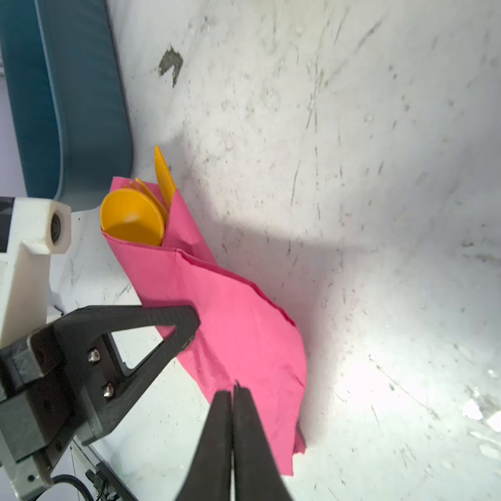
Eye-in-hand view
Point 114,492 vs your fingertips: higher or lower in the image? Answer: lower
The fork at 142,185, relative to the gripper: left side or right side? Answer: left
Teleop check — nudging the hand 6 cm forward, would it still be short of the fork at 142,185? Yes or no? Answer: yes
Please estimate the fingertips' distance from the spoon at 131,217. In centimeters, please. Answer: 12.7 cm
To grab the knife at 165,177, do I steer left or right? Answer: left
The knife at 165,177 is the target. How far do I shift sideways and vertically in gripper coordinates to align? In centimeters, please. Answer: left by 4.2 cm, up by 3.6 cm
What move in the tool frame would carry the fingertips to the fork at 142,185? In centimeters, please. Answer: left by 5.4 cm, up by 3.5 cm, forward by 11.9 cm
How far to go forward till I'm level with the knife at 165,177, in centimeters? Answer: 13.5 cm
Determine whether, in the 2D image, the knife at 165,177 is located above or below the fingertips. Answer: above
